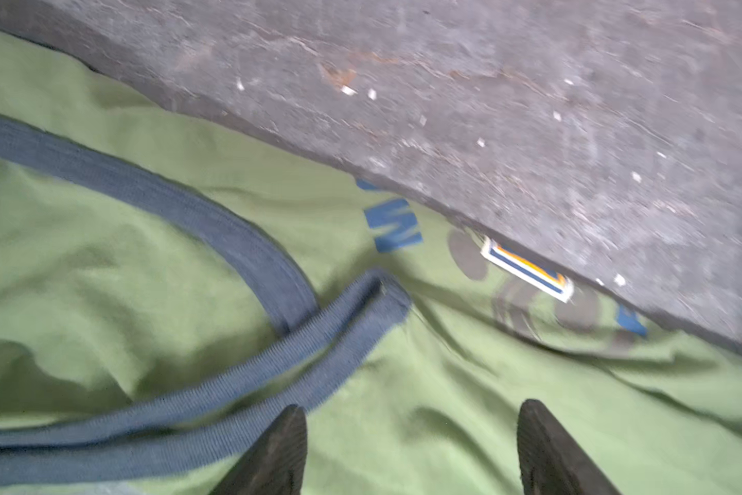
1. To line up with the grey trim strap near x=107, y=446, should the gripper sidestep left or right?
left
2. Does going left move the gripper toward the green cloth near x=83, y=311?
yes
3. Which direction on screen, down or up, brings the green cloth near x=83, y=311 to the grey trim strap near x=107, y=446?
down
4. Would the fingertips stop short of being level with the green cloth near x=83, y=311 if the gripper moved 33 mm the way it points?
yes
